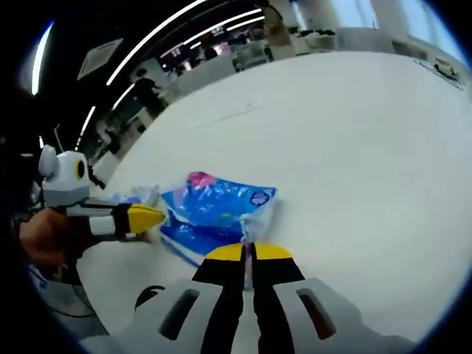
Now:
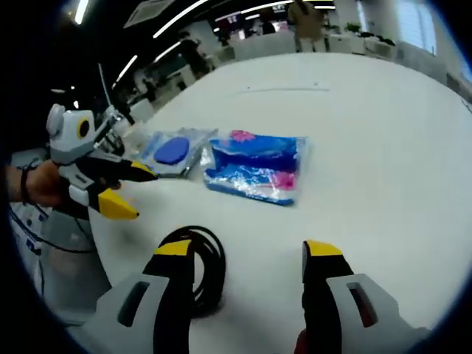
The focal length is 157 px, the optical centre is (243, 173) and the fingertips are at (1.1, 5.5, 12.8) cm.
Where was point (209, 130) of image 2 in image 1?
[152, 187]
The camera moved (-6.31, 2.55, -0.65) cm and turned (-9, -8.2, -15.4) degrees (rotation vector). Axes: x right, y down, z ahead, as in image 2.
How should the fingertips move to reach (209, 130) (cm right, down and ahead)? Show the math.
Same point in image 1: (152, 187)
Lens distortion: too large to triangulate
Depth by eye ≈ 29.4 cm
Right of the camera ≈ -6.6 cm
Down from the camera ≈ -8.3 cm
Offset = (right, down, depth) − fingertips = (-6.6, -8.3, 29.4) − (1.1, 5.5, 12.8) = (-7.7, -13.8, 16.6) cm
Is that point where the fingertips would close? no
